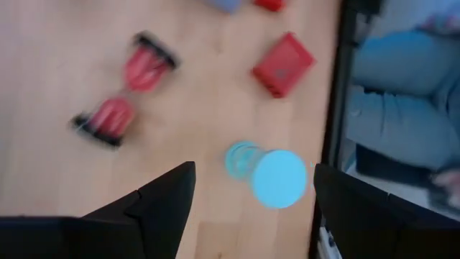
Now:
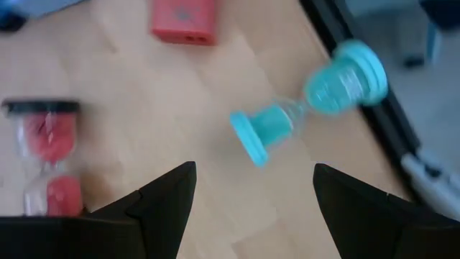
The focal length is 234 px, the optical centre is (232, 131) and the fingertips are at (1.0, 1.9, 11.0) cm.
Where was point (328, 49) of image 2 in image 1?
[324, 142]
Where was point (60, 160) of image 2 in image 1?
[136, 91]
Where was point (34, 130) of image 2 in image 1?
[144, 62]
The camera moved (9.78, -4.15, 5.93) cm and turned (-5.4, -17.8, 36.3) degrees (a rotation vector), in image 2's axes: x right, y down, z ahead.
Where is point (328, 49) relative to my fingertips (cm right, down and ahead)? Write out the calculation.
In image 1: (324, 142)
Lens distortion: small
Without the rotation = (324, 142) rotated by (5.4, 17.8, -36.3) degrees = (397, 27)
Disparity in x = 397 - 328 = 69 px
Pixels from centre = 397 - 232 = 165 px
Depth = (focal length * move right - pixels from centre * move ahead) / disparity = (234 * 9.78 - 165 * 5.93) / 69 = (2288.52 - 978.45) / 69 = 1310.07 / 69 = 19.0 cm
Right of the camera ≈ 7.9 cm
Down from the camera ≈ -6.8 cm
Offset = (right, down, depth) - fingertips = (7.9, -6.8, 19.0) - (1.0, 1.9, 11.0) = (6.9, -8.7, 8.0) cm
Between the fingers? no
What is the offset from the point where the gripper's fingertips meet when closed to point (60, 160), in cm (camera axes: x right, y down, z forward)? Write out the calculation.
In image 1: (136, 91)
Lens distortion: small
Without the rotation = (136, 91) rotated by (5.4, 17.8, -36.3) degrees = (198, 112)
Disparity in x = 198 - 60 = 138 px
Pixels from centre = 198 - 232 = -34 px
Depth = (focal length * move right - pixels from centre * move ahead) / disparity = (234 * 9.78 - (-34) * 5.93) / 138 = (2288.52 - (-201.62)) / 138 = 2490.14 / 138 = 18.0 cm
Right of the camera ≈ -13.5 cm
Down from the camera ≈ 2.3 cm
Offset = (right, down, depth) - fingertips = (-13.5, 2.3, 18.0) - (1.0, 1.9, 11.0) = (-14.5, 0.4, 7.0) cm
Between the fingers? no
